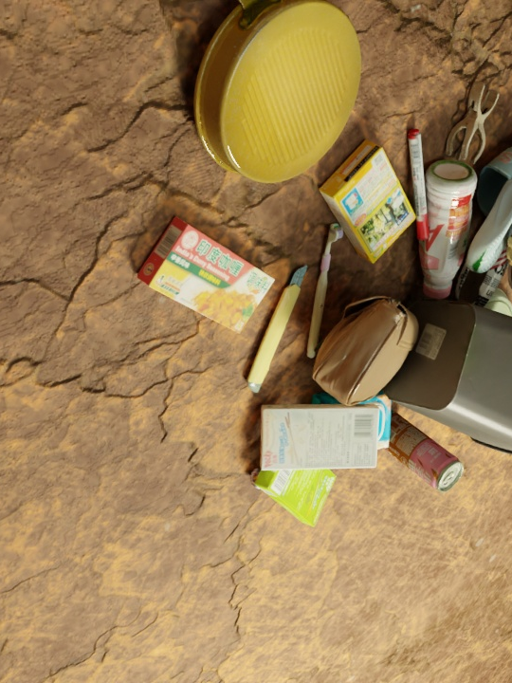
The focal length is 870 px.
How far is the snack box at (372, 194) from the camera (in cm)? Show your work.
Edge pixels: (344, 160), (392, 244)
Real size across the view ≈ 12.0 cm
Size in the image = sqrt((392 - 344)^2 + (244 - 160)^2) = 97 px
Distance = focal length * real size / size in the image = 870 * 12.0 / 97 = 107.6 cm
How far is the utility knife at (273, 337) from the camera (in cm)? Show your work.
Edge pixels: (301, 266), (251, 391)
Real size across the view ≈ 16.8 cm
Size in the image = sqrt((301 - 251)^2 + (391 - 266)^2) = 135 px
Distance = focal length * real size / size in the image = 870 * 16.8 / 135 = 108.3 cm
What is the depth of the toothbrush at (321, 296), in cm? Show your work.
Edge pixels: (338, 223), (307, 357)
Real size across the view ≈ 17.5 cm
Size in the image = sqrt((338 - 307)^2 + (357 - 223)^2) = 138 px
Distance = focal length * real size / size in the image = 870 * 17.5 / 138 = 110.3 cm
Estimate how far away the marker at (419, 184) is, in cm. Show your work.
Edge pixels: (412, 127), (424, 242)
Real size across the view ≈ 14.7 cm
Size in the image = sqrt((424 - 412)^2 + (242 - 127)^2) = 116 px
Distance = focal length * real size / size in the image = 870 * 14.7 / 116 = 110.2 cm
